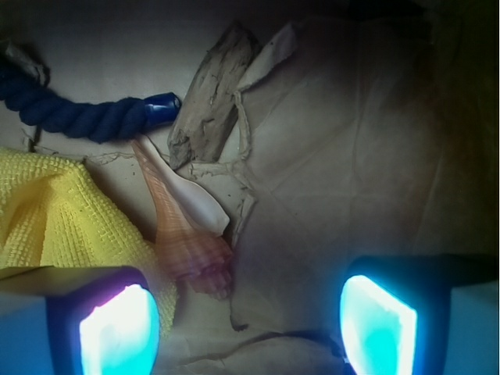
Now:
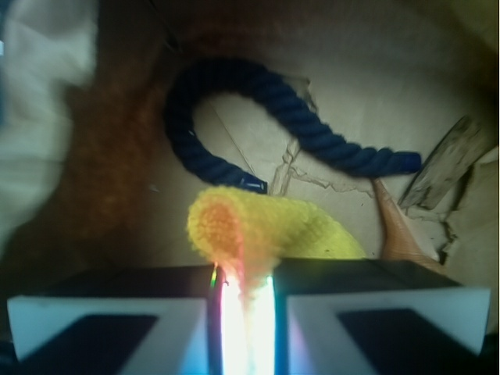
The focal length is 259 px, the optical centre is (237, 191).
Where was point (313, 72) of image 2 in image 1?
[34, 25]
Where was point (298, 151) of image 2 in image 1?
[39, 130]
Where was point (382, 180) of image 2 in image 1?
[144, 140]
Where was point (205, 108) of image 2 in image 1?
out of view
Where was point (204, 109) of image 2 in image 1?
out of view
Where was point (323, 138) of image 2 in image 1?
[42, 106]
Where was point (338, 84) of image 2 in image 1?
[64, 31]
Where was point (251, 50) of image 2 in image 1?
out of view
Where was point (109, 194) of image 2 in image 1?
out of view
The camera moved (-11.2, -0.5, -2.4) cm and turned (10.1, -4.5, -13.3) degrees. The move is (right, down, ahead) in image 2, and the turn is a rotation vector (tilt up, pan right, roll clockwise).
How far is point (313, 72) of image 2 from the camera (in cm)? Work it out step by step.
Same point in image 1: (34, 25)
Lens distortion: too large to triangulate
Depth: about 15.0 cm
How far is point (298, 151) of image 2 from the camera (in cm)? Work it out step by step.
Same point in image 1: (39, 130)
Lens distortion: too large to triangulate
Depth: about 15.1 cm
